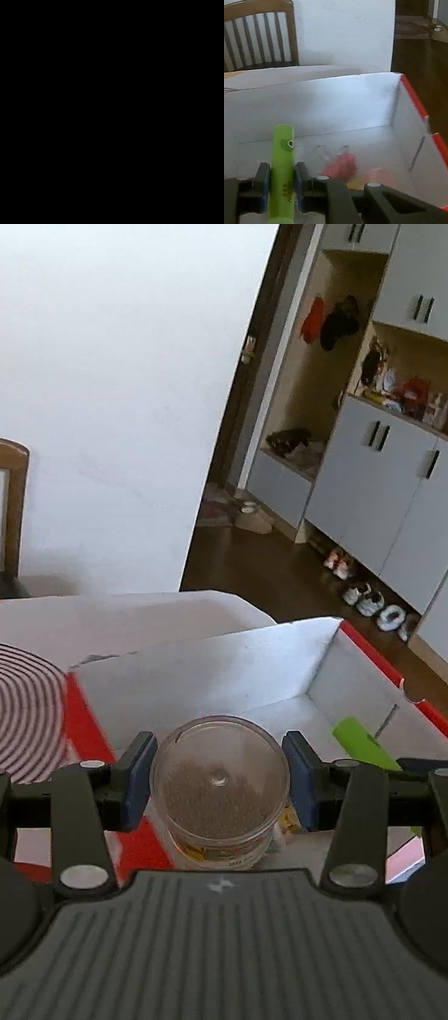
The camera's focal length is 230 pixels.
- closer one (pixel (360, 106), the green tube at (283, 176)): green tube at (283, 176)
- closer one (the wooden chair at (253, 33), the open box at (444, 150)): open box
- which farther pixel (235, 128) vs pixel (423, 21): pixel (423, 21)
- the wooden chair at (253, 33) / the open box at (444, 150) distance (inches): 43.9
- d(the green tube at (283, 176), pixel (423, 21)) (inches): 118.2
- more distant of pixel (256, 64) / pixel (230, 111): pixel (256, 64)
- pixel (366, 21) to pixel (273, 192) depth separation (inches): 41.9
